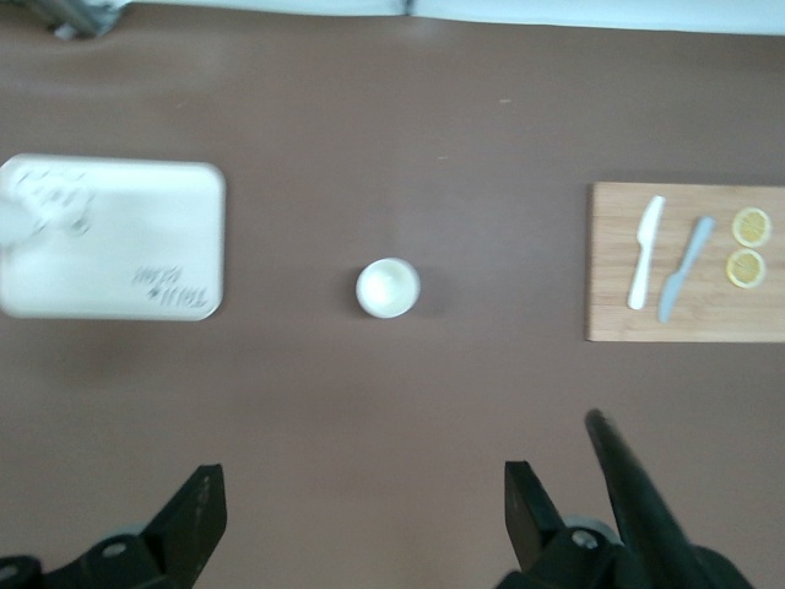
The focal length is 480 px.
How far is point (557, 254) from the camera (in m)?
0.719
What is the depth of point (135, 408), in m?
0.695
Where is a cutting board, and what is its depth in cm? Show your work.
Pixel: (713, 312)
Opposite edges: (685, 340), (687, 185)
Size in the image = sqrt((687 - 685)^2 + (340 - 185)^2) = 155 px
Actual size: about 23.5 cm
Distance = focal length * actual size / size in the image = 480 * 23.5 / 155 = 72.8 cm
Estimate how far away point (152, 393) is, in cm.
69.6
